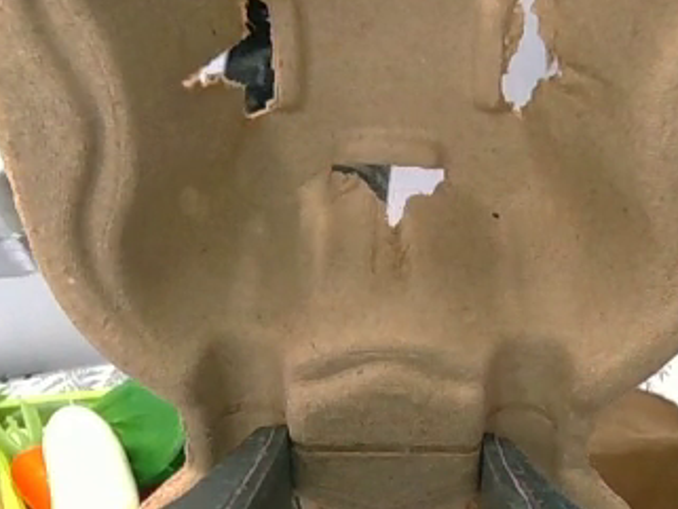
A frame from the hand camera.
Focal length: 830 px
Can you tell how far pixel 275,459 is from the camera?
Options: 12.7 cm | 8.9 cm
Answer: 12.7 cm
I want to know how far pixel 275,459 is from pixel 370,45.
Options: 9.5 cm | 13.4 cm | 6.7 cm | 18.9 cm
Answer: 6.7 cm
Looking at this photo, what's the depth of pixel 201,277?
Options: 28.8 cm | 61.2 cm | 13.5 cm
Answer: 13.5 cm
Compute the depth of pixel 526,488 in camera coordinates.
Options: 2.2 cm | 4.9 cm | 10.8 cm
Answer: 10.8 cm
